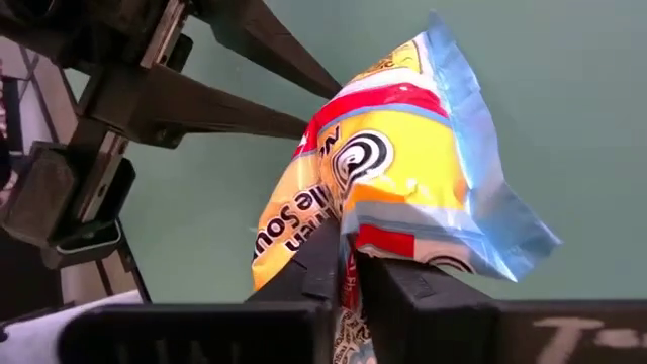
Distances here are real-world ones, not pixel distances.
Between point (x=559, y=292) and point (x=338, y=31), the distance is 0.16 m.
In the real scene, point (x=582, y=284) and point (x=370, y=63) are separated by 0.13 m, point to point.
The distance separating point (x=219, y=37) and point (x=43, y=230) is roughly 0.10 m.
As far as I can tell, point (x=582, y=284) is 0.13 m from the camera.
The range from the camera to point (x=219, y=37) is 0.15 m.
